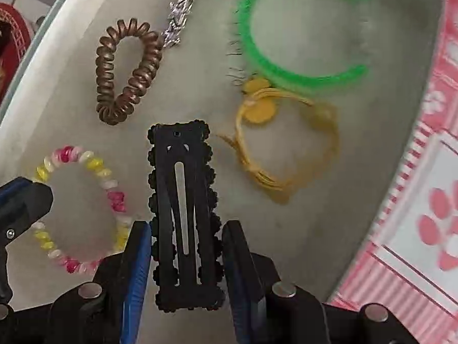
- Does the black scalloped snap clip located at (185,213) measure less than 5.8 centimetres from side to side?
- Yes
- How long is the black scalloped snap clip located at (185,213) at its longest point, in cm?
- 7.8 centimetres
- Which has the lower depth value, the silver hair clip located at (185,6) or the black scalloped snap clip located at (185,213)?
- The black scalloped snap clip
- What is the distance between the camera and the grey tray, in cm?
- 19.6 centimetres
